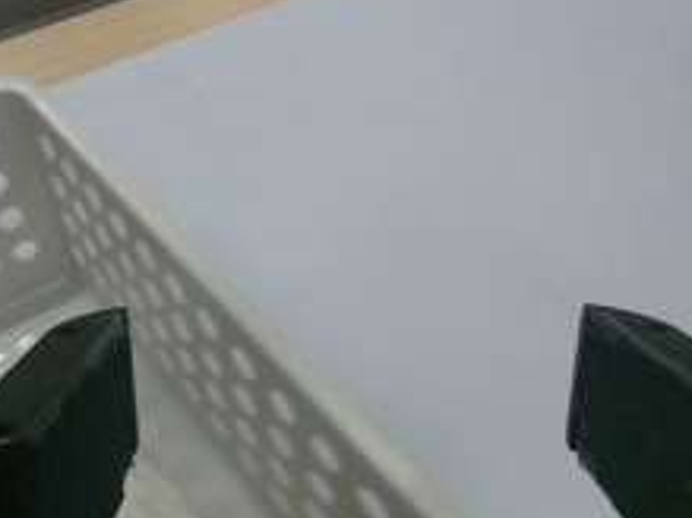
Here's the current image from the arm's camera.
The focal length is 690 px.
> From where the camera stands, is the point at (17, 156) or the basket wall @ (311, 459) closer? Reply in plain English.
Comparing the point at (17, 156) and the basket wall @ (311, 459), the smaller distance from the camera belongs to the basket wall @ (311, 459).
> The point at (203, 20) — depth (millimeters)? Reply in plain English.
Relative to the camera, the point at (203, 20) sits at a depth of 457 millimeters.
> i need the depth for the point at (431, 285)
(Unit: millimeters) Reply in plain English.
Seen from the camera, the point at (431, 285) lies at a depth of 278 millimeters.
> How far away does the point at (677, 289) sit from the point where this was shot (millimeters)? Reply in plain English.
The range from the camera to the point at (677, 289) is 284 millimeters.
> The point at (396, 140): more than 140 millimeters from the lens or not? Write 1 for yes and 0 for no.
1
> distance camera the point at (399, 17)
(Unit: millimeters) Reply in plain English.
The image puts the point at (399, 17) at a depth of 426 millimeters.
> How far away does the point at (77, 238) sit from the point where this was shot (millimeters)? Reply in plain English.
The z-distance from the camera to the point at (77, 238) is 235 millimeters.
